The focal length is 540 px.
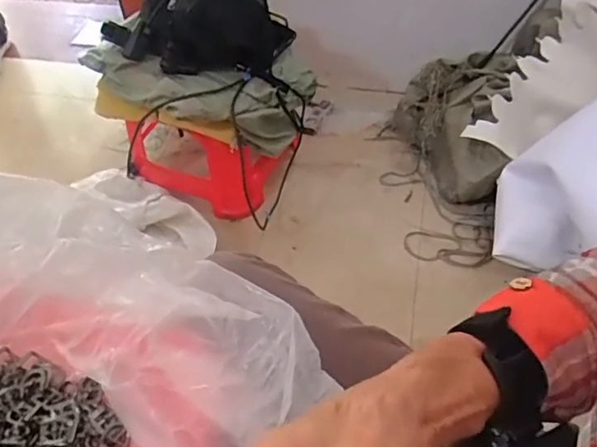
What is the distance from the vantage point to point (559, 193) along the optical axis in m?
0.947

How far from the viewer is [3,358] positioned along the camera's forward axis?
1.265ft

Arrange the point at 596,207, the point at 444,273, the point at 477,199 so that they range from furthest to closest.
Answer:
the point at 477,199
the point at 444,273
the point at 596,207

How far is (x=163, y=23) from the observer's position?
905 mm

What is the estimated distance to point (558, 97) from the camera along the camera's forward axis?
3.510ft

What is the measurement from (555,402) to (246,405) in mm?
176

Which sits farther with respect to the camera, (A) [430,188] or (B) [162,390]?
(A) [430,188]

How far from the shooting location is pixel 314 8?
1.541 m

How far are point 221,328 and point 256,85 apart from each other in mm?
641

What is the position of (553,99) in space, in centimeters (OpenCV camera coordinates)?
(50.2, -24.5, 107.2)

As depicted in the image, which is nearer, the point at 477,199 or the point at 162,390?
the point at 162,390

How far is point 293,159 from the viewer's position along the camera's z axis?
1238 millimetres

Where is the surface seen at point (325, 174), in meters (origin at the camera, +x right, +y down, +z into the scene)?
(0.060, -0.110, 1.212)

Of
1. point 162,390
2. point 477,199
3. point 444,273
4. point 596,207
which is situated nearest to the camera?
point 162,390

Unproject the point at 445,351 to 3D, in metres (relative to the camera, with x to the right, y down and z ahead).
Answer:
(0.078, 0.068, 0.289)

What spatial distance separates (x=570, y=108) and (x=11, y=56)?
151.7cm

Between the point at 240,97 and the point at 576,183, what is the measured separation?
0.600m

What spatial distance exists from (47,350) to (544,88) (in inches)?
40.15

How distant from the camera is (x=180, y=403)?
1.065 ft

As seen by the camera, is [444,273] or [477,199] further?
[477,199]

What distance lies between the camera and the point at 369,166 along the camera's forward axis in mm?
1250

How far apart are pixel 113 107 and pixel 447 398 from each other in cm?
86.6

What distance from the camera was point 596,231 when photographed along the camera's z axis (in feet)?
3.029
